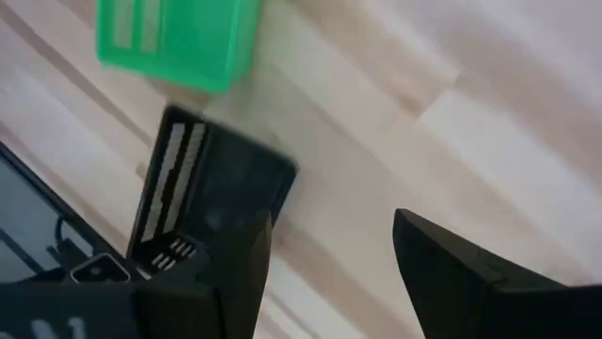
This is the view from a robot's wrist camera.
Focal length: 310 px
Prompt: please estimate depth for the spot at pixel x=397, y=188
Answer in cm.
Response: 26.0 cm

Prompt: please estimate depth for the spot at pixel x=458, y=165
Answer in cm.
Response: 24.3 cm

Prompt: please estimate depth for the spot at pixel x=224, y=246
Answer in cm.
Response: 7.4 cm

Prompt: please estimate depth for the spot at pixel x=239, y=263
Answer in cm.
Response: 6.8 cm

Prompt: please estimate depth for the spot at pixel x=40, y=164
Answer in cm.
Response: 35.7 cm

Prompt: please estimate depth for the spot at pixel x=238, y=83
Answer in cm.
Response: 27.0 cm

